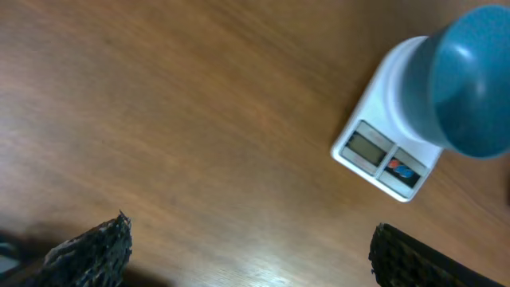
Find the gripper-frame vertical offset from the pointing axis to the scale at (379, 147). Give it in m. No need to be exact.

down 0.09

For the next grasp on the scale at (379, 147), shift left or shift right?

right

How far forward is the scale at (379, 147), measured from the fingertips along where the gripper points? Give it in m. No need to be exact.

0.25

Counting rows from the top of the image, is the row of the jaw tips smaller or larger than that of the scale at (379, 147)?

larger

